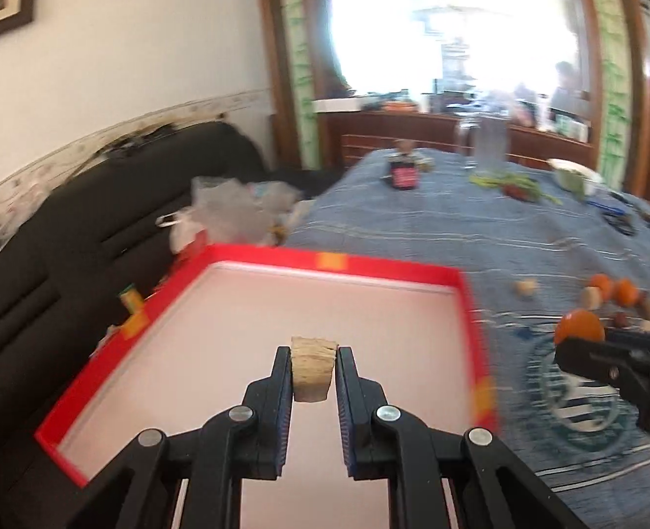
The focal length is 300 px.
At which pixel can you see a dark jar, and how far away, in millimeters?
(403, 176), 517 millimeters

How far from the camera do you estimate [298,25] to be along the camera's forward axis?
1.164 meters

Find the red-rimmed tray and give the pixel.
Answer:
(342, 262)

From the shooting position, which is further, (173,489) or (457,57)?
(457,57)

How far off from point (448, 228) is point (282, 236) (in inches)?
25.00

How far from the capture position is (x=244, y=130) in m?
1.506

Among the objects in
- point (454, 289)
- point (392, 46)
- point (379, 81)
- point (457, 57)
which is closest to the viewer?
point (454, 289)

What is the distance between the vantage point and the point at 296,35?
3.954 ft

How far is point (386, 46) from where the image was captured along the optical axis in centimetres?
114.2

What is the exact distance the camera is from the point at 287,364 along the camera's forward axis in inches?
4.12

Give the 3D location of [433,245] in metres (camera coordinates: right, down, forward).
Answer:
(0.134, -0.024, 0.359)

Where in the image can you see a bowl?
(573, 173)

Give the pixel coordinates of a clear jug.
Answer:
(489, 141)

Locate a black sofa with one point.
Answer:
[47,249]

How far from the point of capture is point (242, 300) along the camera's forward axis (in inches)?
10.68

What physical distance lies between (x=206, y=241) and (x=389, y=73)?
3.811 feet

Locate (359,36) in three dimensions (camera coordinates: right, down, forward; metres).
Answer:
(0.180, -1.121, 1.178)

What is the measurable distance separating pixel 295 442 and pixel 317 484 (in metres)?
0.030

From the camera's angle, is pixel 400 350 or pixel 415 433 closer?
pixel 415 433

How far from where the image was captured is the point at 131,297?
2.558 ft

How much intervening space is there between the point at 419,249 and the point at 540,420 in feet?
0.796

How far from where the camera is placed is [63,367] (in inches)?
22.75
